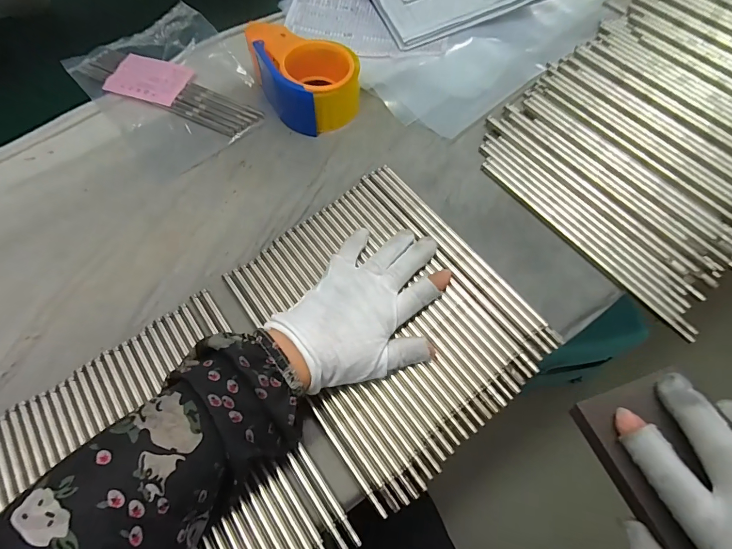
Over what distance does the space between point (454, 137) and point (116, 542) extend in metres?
0.434

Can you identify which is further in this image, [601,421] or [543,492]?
[543,492]

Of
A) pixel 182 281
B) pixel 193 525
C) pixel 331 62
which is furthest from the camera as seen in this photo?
pixel 331 62

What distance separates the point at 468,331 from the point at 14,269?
0.434 m

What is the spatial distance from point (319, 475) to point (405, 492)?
0.063 meters

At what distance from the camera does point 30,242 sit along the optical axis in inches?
14.50

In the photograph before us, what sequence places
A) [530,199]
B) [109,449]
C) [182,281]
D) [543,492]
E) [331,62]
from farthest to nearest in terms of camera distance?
[543,492], [331,62], [530,199], [182,281], [109,449]

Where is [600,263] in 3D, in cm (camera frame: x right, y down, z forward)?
(21.5, -1.0, 35.2)

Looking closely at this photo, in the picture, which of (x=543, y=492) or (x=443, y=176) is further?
(x=543, y=492)

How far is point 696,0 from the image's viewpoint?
440 mm

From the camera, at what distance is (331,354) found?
266 mm

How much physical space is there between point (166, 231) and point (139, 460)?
242mm

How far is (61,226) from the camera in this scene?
1.225 feet

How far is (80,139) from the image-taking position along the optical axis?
0.435m

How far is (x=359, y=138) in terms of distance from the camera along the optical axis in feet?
1.404

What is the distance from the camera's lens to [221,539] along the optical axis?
0.836 feet

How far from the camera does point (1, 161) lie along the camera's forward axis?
419 mm

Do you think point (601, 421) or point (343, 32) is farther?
point (343, 32)

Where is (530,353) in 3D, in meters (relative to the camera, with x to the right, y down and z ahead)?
(0.134, 0.064, 0.309)

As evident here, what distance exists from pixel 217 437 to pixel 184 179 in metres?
0.295

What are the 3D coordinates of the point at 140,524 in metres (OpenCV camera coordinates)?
(-0.114, 0.127, 0.185)

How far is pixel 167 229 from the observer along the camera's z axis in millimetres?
373

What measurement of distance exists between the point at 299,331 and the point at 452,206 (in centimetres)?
20.7
